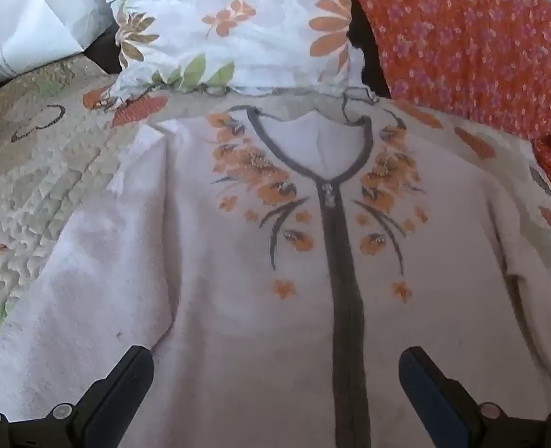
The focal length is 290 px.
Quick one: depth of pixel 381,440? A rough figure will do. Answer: It's roughly 13 cm from the lens.
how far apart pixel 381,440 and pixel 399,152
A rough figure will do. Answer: About 31 cm, straight-line.
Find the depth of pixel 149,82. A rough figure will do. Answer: I'd say 41 cm.
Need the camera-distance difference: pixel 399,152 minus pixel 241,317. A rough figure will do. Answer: That's about 15 cm.
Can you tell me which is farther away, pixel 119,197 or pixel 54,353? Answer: The farther one is pixel 119,197.
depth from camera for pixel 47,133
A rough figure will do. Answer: It's 34 cm away.
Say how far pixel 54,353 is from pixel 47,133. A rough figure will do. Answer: Around 37 cm.
